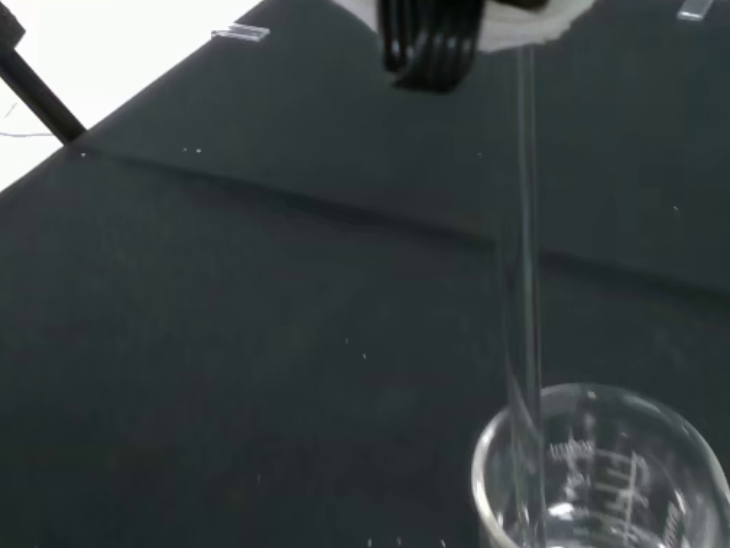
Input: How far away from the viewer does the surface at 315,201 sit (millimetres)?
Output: Around 523 millimetres.
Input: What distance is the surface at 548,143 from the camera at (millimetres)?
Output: Around 546 millimetres.
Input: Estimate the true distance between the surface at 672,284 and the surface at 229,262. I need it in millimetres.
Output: Around 233 millimetres.
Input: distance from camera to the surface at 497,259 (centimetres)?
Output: Around 46.7 centimetres.
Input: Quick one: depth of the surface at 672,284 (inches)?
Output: Around 17.3 inches.
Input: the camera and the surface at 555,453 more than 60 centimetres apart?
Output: No.
